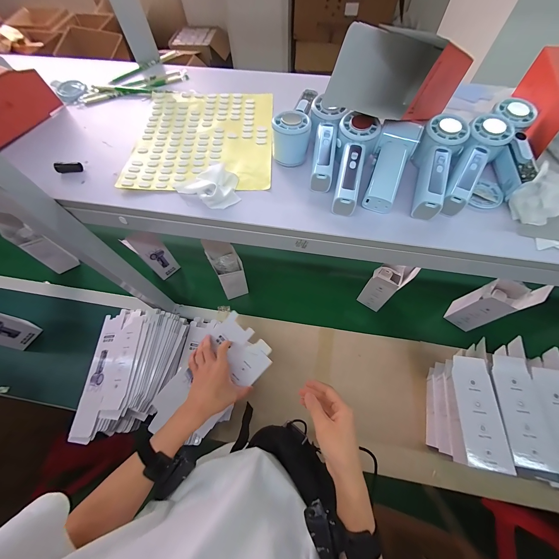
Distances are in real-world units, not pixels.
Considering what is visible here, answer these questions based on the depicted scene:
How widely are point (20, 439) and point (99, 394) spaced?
370 mm

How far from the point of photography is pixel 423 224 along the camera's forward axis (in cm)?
36.3

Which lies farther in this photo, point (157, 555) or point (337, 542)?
point (337, 542)

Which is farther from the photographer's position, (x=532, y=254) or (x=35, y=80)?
(x=35, y=80)

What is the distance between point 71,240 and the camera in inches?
18.15

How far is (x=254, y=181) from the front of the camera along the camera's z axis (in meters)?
0.393

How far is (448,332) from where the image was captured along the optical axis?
2.498 ft

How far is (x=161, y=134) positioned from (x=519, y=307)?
85.1cm

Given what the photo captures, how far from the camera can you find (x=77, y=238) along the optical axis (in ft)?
1.514

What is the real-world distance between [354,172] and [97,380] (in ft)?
2.453

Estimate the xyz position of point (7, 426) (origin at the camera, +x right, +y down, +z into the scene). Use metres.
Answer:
(-0.737, 0.399, 0.673)

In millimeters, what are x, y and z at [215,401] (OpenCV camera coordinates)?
(-119, 227, 459)

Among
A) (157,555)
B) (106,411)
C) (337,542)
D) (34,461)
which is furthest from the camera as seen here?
(34,461)

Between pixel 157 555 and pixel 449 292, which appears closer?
pixel 157 555

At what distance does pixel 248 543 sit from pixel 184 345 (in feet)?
1.541

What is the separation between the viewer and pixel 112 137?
1.459 ft

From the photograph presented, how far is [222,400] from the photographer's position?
465 mm

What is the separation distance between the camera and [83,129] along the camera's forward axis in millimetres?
464

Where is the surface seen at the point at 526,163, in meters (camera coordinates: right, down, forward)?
(0.346, -0.163, 0.348)

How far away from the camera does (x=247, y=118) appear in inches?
18.13

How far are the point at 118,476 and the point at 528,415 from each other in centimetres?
71.6

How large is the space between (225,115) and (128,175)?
21.2 cm

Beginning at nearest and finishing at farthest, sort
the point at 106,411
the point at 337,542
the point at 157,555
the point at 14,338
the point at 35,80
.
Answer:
the point at 157,555 < the point at 337,542 < the point at 35,80 < the point at 106,411 < the point at 14,338
